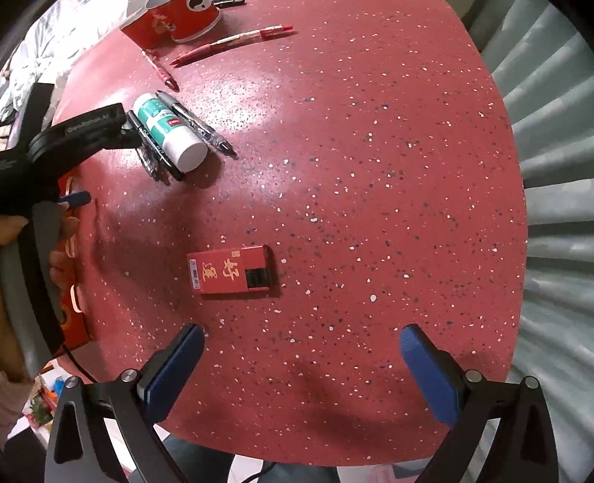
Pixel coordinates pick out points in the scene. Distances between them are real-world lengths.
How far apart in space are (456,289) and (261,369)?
18.0 centimetres

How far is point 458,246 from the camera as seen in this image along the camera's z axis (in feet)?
0.519

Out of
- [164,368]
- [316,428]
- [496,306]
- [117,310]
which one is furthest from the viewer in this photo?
[117,310]

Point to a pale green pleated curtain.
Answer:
(560, 208)

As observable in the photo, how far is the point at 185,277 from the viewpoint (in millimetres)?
195

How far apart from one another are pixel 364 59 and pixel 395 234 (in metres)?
0.163

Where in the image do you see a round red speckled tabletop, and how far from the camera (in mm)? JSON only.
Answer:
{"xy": [376, 166], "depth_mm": 167}

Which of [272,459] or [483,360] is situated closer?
[483,360]

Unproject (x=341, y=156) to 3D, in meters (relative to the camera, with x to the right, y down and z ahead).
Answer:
(0.033, -0.065, 0.171)

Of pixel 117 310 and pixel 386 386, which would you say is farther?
pixel 117 310

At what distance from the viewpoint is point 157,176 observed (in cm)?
19.8

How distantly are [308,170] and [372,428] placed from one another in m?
0.244

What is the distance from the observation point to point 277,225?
0.591ft

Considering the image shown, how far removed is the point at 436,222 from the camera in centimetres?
16.1

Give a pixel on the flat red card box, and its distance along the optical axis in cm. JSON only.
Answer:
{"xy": [230, 273], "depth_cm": 17.6}

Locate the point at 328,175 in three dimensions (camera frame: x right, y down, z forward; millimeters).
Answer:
(24, -50, 173)

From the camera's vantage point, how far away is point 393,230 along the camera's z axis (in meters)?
0.167

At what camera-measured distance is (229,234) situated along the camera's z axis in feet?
0.612

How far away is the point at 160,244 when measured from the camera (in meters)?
0.198

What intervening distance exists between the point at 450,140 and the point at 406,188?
6.5cm
